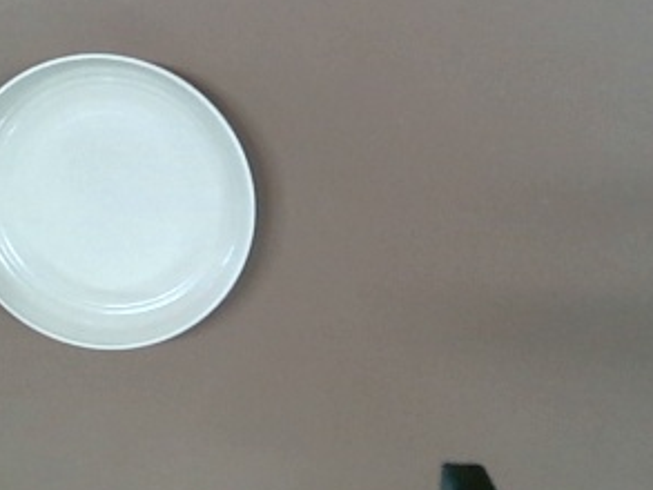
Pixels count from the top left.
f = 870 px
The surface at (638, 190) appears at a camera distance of 572 millimeters.
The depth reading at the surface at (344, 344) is 606 millimeters.
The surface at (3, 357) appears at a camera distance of 611 millimeters.
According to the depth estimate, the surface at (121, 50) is 543 millimeters from the camera.
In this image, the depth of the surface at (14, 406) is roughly 623 millimeters.
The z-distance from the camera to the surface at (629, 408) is 619 millimeters.
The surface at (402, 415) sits 622 millimeters from the camera.
